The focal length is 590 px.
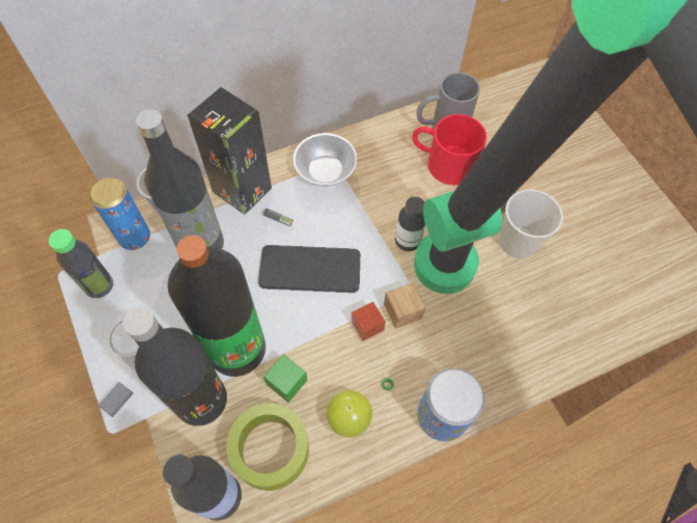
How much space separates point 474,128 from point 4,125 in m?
1.91

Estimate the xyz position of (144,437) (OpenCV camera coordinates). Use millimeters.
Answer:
(-575, 497, 1677)

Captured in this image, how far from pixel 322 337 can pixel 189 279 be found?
1.016ft

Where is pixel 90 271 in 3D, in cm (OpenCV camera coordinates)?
(-37.3, 1.4, 86.0)

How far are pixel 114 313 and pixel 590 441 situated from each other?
1376mm

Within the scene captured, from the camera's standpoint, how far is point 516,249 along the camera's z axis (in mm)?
939

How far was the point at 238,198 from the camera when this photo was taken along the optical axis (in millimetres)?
959

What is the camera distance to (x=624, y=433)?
1.70 m

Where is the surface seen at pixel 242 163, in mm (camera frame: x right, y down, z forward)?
(-160, -148, 895)

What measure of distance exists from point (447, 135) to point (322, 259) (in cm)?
31.9

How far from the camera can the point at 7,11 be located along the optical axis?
957mm

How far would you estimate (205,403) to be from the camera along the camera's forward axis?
2.512 feet

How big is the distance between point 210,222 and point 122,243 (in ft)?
0.54

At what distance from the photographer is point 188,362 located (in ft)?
2.19

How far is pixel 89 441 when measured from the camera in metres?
1.67

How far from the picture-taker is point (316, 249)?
0.96 m

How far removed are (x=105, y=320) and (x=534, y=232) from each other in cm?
69.5

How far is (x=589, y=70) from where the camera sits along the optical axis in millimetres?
439
